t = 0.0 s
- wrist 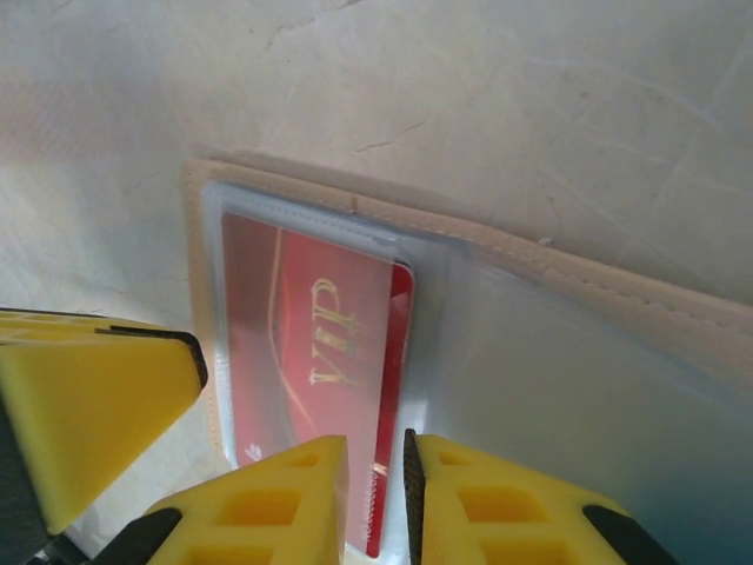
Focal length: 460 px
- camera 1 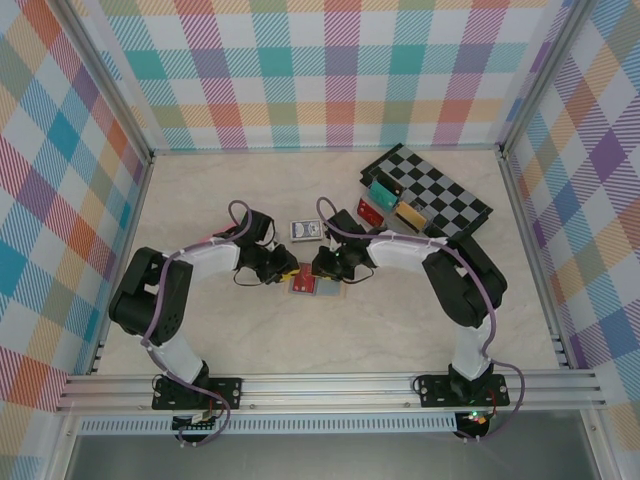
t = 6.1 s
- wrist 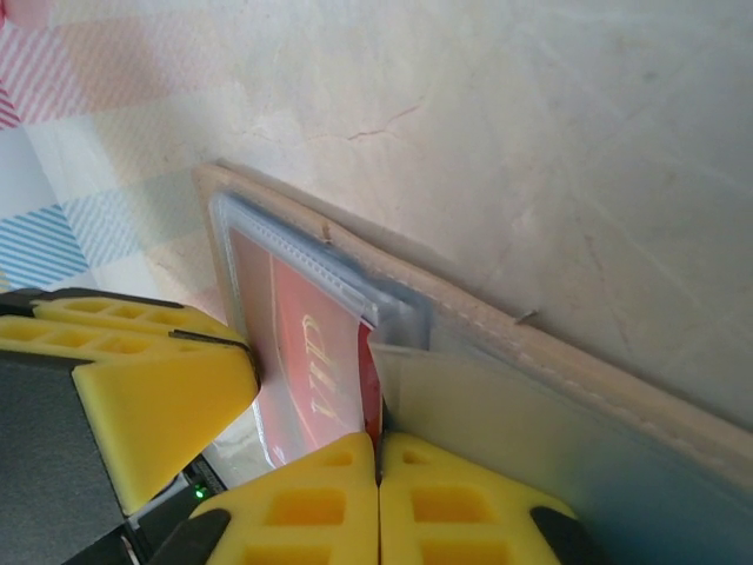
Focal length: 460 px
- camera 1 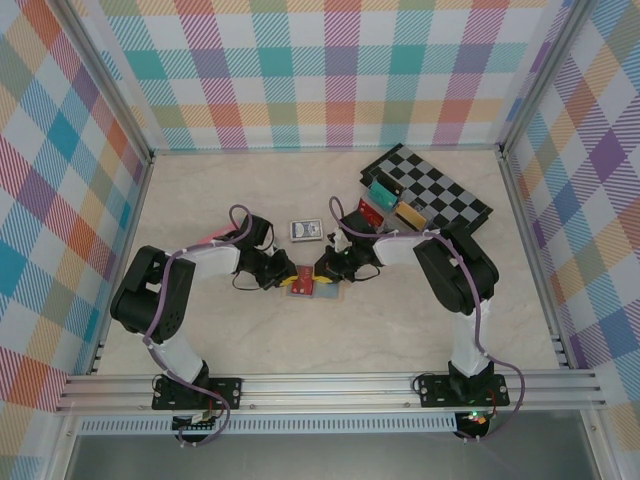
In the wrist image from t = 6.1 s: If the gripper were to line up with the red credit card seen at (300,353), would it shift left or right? Left.
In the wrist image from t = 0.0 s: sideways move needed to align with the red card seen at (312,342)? 1.7 centimetres to the left to line up with the red card seen at (312,342).
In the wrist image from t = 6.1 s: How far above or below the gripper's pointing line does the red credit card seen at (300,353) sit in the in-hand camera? 1.1 centimetres up relative to the gripper axis.
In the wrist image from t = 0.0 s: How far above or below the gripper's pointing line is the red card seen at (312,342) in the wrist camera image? The red card seen at (312,342) is 0.5 centimetres up.
